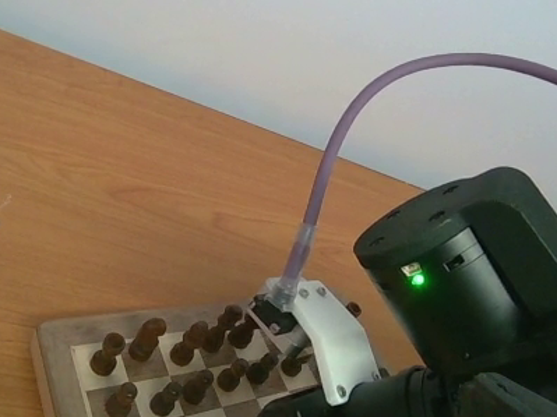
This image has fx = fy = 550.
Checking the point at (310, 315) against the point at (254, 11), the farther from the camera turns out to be the point at (254, 11).
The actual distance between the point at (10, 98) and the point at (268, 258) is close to 0.31m.
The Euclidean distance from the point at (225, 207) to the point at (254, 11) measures 0.24m.
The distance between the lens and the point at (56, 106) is 0.55m.
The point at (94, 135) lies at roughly 0.55m from the camera.
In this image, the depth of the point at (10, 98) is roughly 0.52m.
